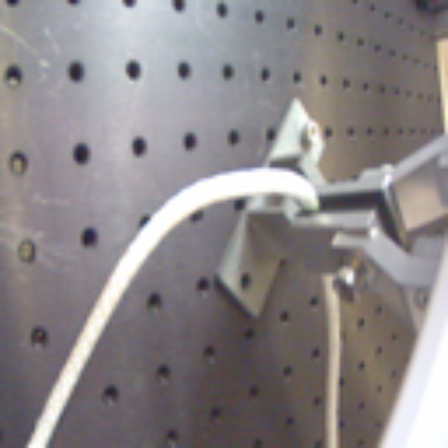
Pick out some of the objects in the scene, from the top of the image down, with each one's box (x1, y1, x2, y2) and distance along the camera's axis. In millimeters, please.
1. metal pegboard: [0, 0, 441, 448], 135 mm
2. gray metal bracket: [217, 98, 326, 315], 175 mm

